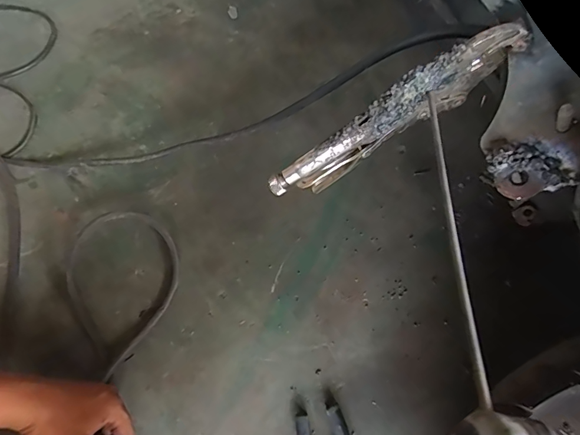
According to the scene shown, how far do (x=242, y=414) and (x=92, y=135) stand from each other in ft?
1.51

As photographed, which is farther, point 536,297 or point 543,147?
point 536,297

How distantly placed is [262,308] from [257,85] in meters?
0.36

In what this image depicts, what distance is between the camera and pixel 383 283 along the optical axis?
0.54 meters

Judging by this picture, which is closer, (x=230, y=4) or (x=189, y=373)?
(x=189, y=373)

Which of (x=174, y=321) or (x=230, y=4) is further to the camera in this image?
(x=230, y=4)

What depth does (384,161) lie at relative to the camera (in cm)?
60.1

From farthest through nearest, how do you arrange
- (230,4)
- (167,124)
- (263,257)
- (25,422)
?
(230,4)
(167,124)
(263,257)
(25,422)

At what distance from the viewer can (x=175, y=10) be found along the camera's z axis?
728mm

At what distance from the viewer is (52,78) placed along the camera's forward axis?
68.1 centimetres

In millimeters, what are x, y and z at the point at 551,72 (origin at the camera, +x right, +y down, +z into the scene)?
(181, -100, 285)

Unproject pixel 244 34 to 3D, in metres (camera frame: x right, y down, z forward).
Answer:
(-0.078, -0.312, 0.702)

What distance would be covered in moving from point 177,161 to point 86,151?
0.15 metres

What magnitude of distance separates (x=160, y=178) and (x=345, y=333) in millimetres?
337

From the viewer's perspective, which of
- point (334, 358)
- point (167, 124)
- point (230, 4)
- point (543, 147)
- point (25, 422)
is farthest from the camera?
point (230, 4)

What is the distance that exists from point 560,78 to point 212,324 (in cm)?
43.8

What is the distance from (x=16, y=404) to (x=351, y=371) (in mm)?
342

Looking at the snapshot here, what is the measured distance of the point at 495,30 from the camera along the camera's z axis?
27.8cm

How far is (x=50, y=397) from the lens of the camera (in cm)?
38.7

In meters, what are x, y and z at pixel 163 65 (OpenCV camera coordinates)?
(-0.209, -0.252, 0.681)

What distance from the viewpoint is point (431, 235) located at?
21.97 inches

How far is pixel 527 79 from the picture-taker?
0.958ft

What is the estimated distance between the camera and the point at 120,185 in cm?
59.5
